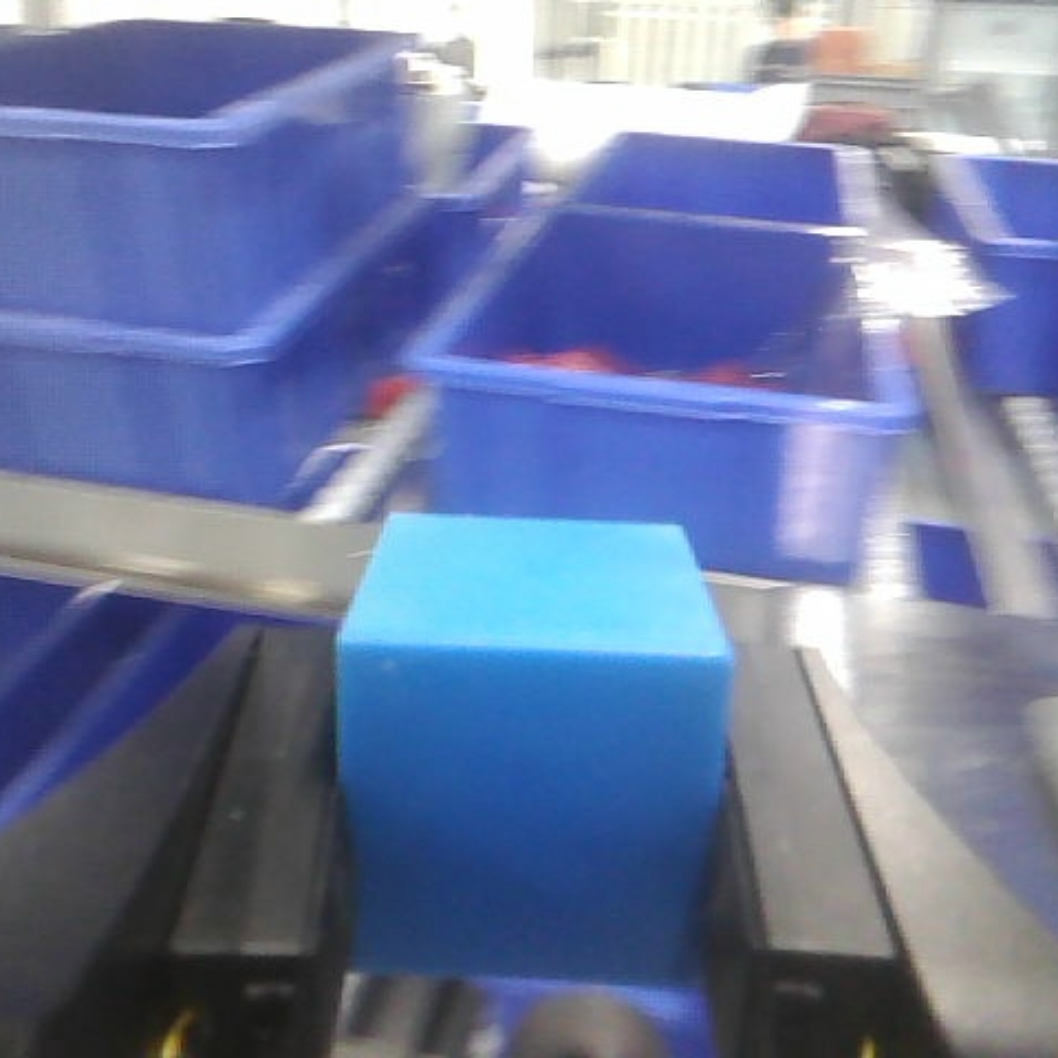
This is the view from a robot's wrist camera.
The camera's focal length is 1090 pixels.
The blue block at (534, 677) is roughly 0.034 meters across.
